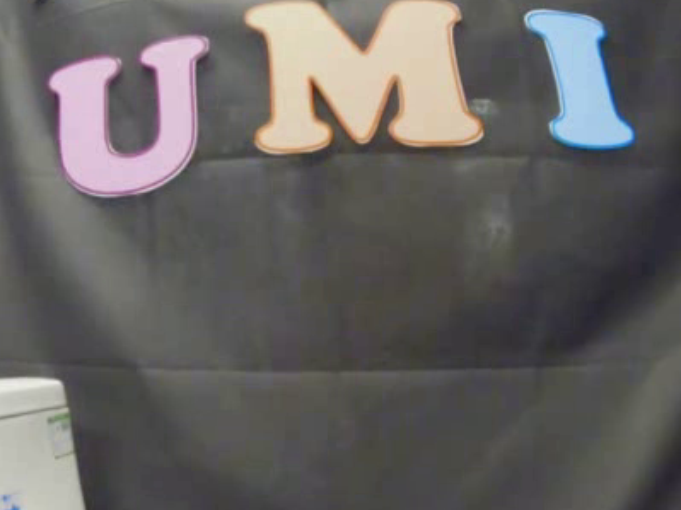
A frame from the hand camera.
### Let me check the distance from the surface at <572, 183> to the surface at <171, 156>.
0.643 m

### distance from camera to the surface at <627, 454>?
0.789 m

### The surface at <577, 377> — depth?
0.828 m

### How far back from the lens is the surface at <366, 231>?
0.845 m

### The surface at <366, 231> to the surface at <639, 399>, how far?
0.557 m

### For this image, determine the depth of the surface at <171, 156>.
0.864 m

### distance camera the surface at <639, 399>
0.816 m

